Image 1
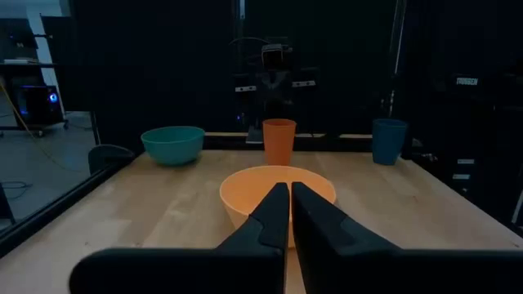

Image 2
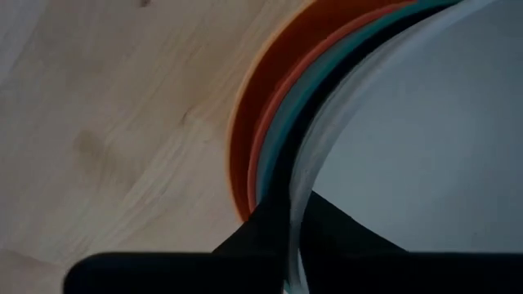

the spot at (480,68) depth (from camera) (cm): 10
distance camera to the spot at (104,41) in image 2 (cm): 14
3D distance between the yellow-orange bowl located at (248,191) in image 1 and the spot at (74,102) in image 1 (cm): 418
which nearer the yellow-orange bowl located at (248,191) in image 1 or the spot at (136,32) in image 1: yellow-orange bowl located at (248,191) in image 1
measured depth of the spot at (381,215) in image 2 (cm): 13
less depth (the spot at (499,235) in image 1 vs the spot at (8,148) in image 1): spot at (499,235) in image 1
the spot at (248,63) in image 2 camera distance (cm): 16
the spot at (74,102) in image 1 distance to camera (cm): 361
